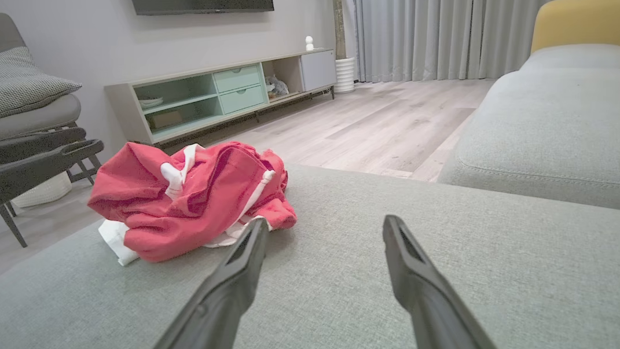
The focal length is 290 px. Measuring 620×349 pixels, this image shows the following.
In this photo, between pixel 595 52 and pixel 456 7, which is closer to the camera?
pixel 595 52

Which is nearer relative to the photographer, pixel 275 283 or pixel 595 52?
pixel 275 283

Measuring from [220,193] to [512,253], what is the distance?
0.27 m

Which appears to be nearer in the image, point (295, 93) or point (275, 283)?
point (275, 283)

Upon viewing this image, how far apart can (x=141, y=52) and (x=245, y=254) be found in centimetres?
238.7

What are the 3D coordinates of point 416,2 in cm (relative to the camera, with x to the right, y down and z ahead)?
(118.0, -190.5, 327.0)

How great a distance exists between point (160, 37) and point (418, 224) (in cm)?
236.8

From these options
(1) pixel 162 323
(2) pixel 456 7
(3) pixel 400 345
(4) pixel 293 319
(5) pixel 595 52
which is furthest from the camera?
(2) pixel 456 7

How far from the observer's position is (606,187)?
38.7 cm

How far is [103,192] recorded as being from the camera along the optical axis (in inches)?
11.60

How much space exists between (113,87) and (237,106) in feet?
2.58

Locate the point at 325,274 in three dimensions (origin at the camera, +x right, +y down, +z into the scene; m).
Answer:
(0.013, 0.084, 0.233)

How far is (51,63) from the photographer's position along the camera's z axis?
1669 millimetres

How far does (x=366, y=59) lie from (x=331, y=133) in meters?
2.29

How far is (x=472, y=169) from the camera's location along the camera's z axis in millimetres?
503

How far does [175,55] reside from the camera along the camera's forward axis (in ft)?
7.20

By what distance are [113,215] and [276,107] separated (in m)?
2.94

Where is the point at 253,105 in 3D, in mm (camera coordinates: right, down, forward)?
(-447, -545, 2372)

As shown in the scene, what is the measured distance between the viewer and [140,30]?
199.9 cm

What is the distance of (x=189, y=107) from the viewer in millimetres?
2243

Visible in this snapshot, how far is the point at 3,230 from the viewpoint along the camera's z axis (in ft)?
4.48

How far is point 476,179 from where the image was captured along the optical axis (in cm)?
49.1

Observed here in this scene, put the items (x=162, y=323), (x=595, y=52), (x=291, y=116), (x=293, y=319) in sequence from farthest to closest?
1. (x=291, y=116)
2. (x=595, y=52)
3. (x=162, y=323)
4. (x=293, y=319)
